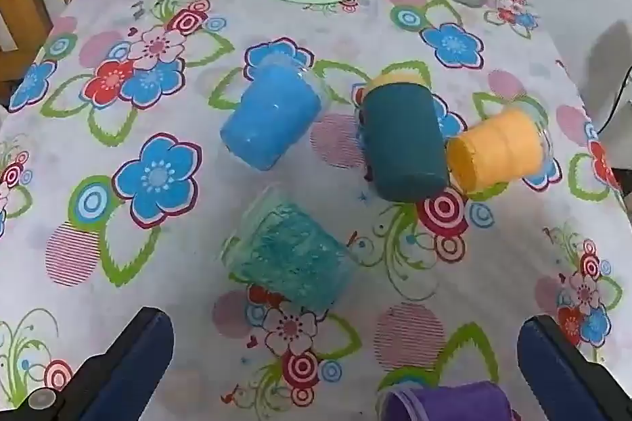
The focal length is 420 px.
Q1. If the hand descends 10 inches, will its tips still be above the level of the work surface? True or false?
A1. false

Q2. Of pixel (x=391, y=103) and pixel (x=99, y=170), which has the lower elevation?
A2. It's pixel (x=99, y=170).

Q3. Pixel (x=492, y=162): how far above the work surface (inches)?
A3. Its height is 1.9 inches.

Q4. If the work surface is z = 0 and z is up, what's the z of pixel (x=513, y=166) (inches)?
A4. Its height is 1.8 inches.

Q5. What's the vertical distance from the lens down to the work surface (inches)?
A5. It's 12.4 inches up.

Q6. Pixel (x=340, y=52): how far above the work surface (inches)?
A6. It's 0.0 inches up.

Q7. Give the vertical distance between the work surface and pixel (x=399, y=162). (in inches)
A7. It's 1.9 inches up.

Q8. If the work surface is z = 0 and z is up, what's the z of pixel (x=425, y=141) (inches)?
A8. Its height is 2.0 inches.

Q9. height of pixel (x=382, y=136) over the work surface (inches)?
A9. It's 1.7 inches up.

